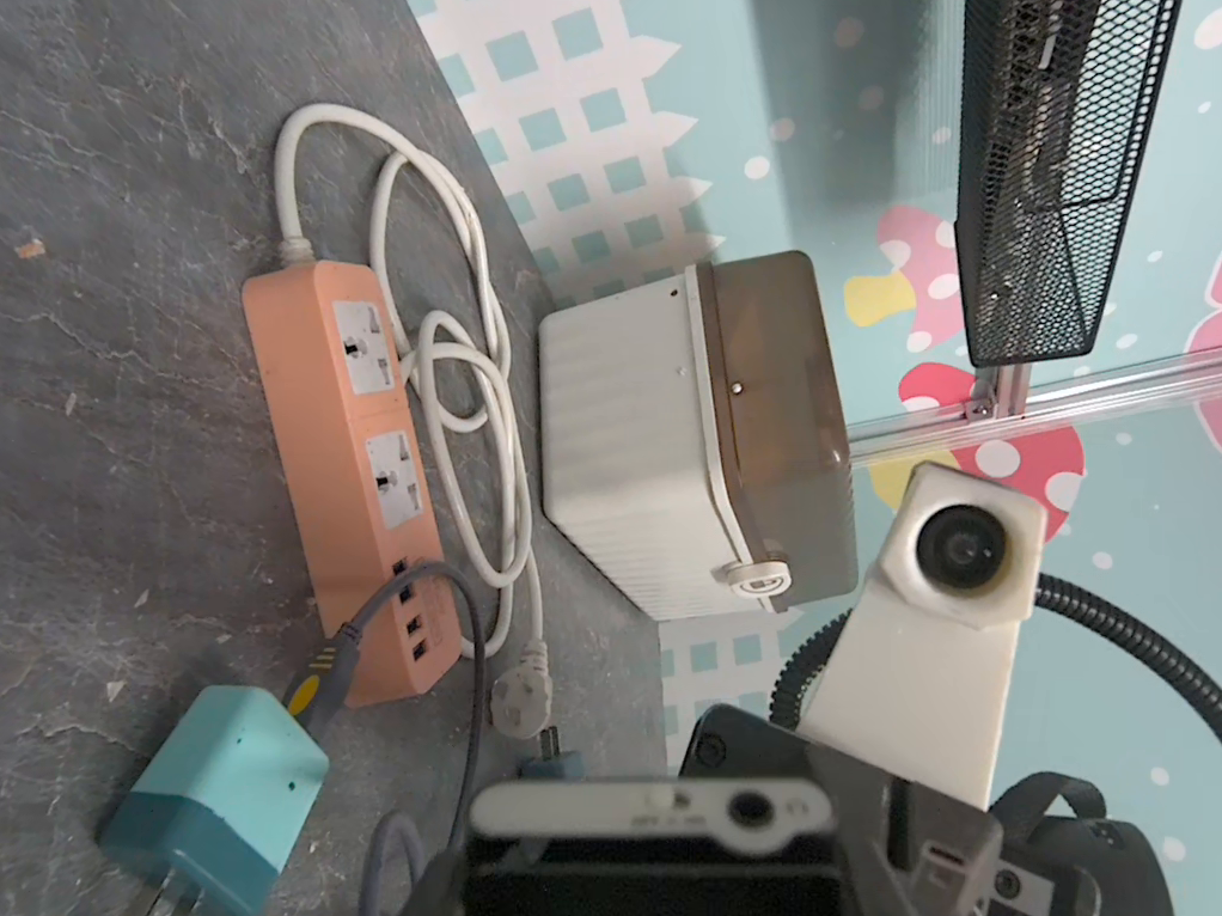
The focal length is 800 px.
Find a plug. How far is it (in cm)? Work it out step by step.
Position in the image: (202, 831)
Opposite edges: (136, 782), (276, 878)
Size in the image = √((276 - 136)² + (878 - 782)²) = 170 px
Physical size ≈ 4.4 cm
Distance = focal length × physical size / size in the image = 800 × 4.4 / 170 = 20.7 cm
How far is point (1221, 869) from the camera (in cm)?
67.3
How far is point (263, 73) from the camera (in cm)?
33.0
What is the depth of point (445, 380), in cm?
44.7
